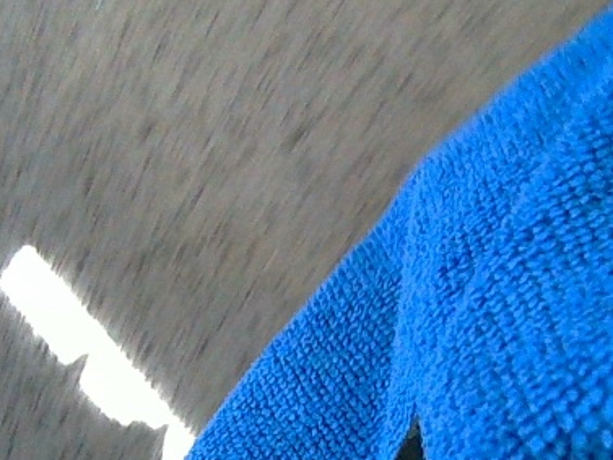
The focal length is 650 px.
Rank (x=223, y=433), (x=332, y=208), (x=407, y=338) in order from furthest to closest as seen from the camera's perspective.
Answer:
1. (x=332, y=208)
2. (x=223, y=433)
3. (x=407, y=338)

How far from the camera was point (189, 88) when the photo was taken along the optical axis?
8.03 inches

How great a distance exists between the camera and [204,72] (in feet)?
0.666

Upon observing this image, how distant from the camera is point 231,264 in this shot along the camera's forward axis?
185 millimetres

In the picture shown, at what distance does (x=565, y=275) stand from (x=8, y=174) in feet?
0.663

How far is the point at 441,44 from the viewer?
0.568 ft

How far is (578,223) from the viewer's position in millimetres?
74

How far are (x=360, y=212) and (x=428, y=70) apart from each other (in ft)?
0.137

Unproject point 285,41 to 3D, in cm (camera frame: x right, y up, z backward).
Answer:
(-0.6, 5.4, -19.4)

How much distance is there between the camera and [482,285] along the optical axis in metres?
0.076

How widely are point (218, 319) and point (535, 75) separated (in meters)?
0.106

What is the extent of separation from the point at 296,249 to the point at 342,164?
0.026 meters

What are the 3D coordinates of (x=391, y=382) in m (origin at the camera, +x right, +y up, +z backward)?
(0.015, -0.027, -0.112)

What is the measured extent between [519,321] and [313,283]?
0.107 metres

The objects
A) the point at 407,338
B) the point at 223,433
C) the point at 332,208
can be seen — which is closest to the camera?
the point at 407,338

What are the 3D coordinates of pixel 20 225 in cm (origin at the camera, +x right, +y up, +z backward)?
(-9.1, 0.1, -22.0)

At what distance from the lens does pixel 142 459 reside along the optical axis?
7.16 inches

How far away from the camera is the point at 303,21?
0.192m

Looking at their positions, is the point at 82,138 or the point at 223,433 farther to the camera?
the point at 82,138

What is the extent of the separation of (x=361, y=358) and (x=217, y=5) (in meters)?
0.131

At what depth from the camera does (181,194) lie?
0.646 feet

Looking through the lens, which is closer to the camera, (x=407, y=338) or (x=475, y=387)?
(x=475, y=387)

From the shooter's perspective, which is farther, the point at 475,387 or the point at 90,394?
the point at 90,394
